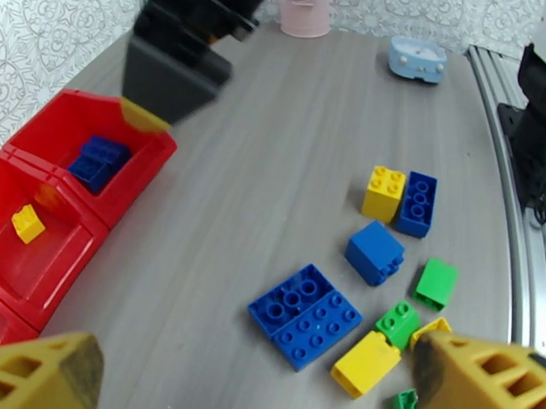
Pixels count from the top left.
Question: In 'from the camera, the blue brick located at (x=302, y=315) is on the ___ of the green lego located at (x=432, y=292)', which option is correct, right or left?
Answer: left

Question: Going to the green lego located at (x=432, y=292) after the blue brick located at (x=302, y=315), would the gripper head left or right?
Answer: right

